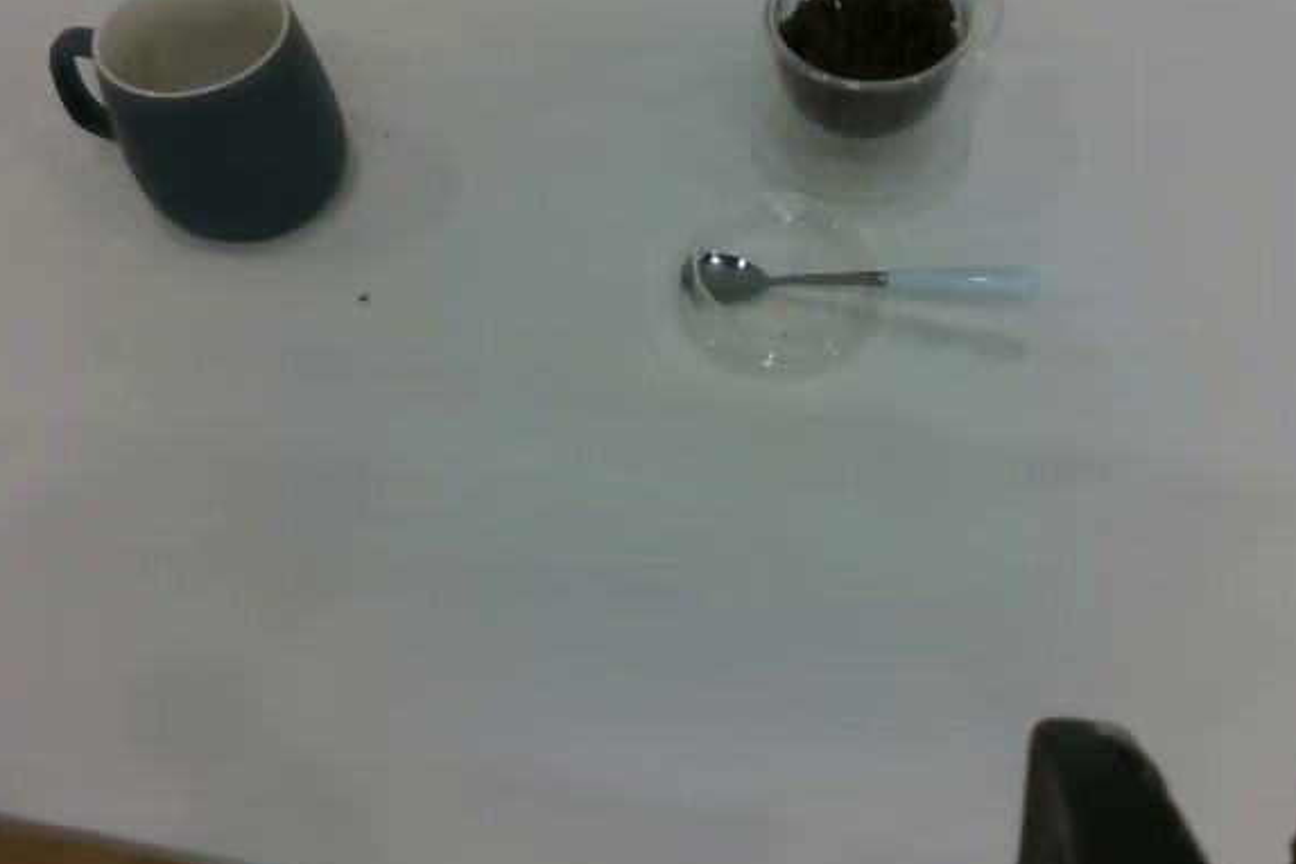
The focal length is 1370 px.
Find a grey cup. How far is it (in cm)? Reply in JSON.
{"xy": [220, 123], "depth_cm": 54.5}
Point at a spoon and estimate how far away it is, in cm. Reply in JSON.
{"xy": [860, 281], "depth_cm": 58.2}
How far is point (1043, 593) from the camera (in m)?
0.504
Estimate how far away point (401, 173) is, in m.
0.625
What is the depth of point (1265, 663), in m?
0.487
